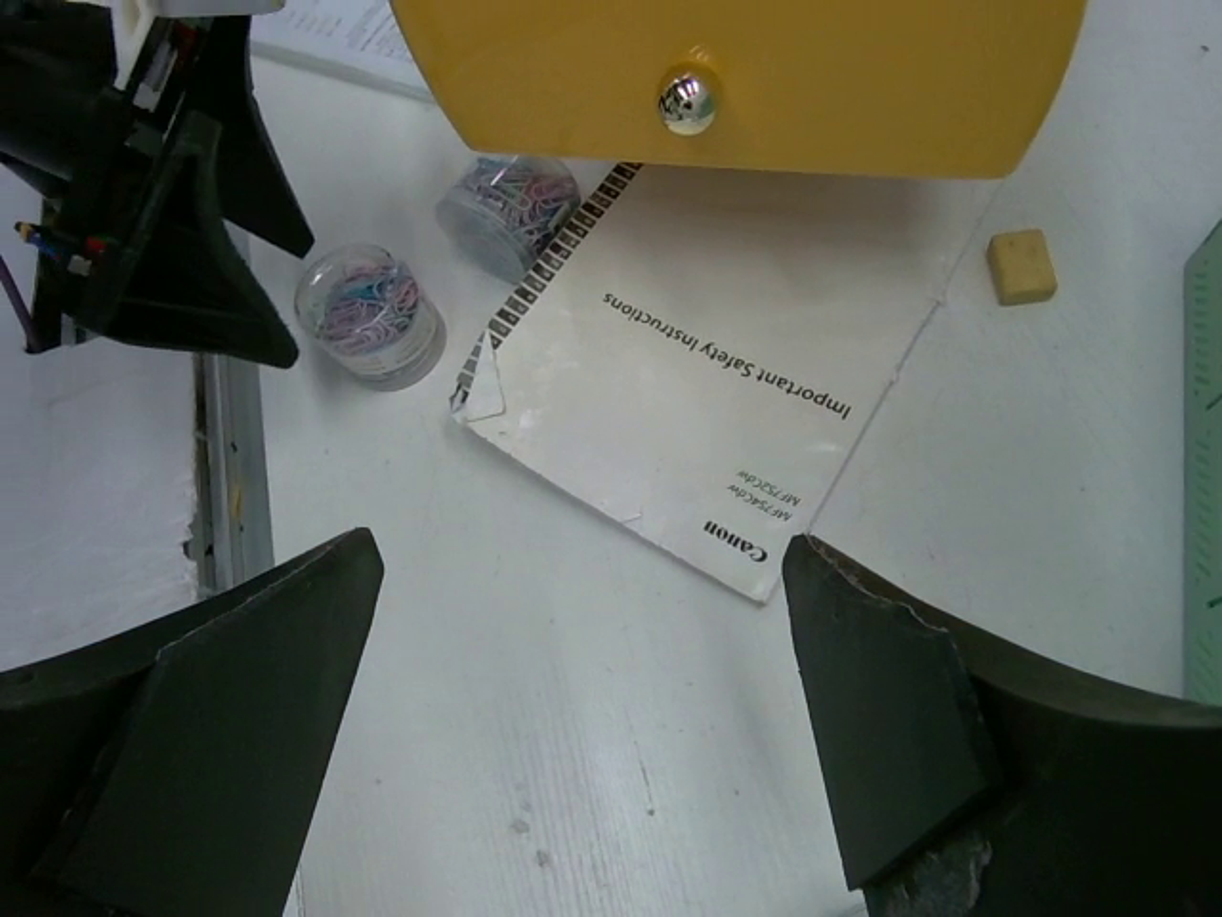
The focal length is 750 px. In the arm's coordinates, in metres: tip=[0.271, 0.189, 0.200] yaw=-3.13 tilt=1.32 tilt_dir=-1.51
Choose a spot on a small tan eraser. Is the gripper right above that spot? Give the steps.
Small tan eraser: at (1020, 262)
Going straight down, the gripper lands at: (681, 689)
Offset right in the image: about 0.163 m
Offset up in the image: about 0.181 m
Image right, in the arm's axes = (cos(yaw), sin(yaw)) = (cos(-3.13), sin(-3.13)) = (-1.000, -0.012)
Image up, in the arm's axes = (-sin(yaw), cos(yaw)) = (0.012, -1.000)
Move = offset right * image right + offset up * image up = 0.163 * (-1.000, -0.012) + 0.181 * (0.012, -1.000) = (-0.161, -0.183) m
New position = tip + move = (0.271, 0.189) + (-0.161, -0.183) = (0.110, 0.006) m
Distance to move = sqrt((-0.161)^2 + (-0.183)^2) = 0.244 m
Lined up (within 0.02 m)? 0.244 >= 0.02, so no
